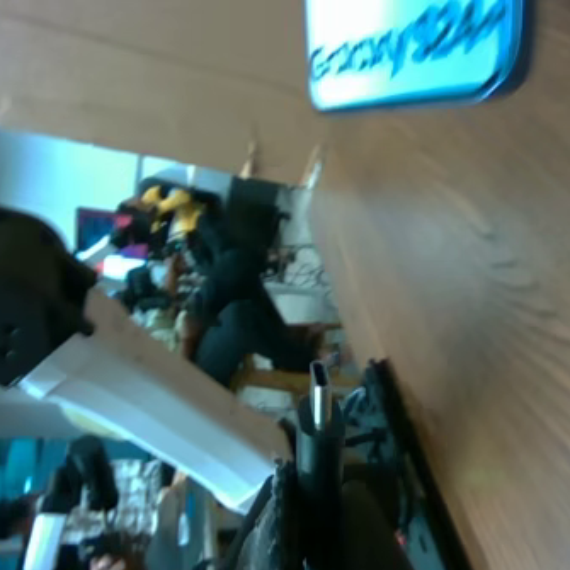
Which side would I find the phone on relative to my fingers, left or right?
Right
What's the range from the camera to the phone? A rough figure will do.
122 mm
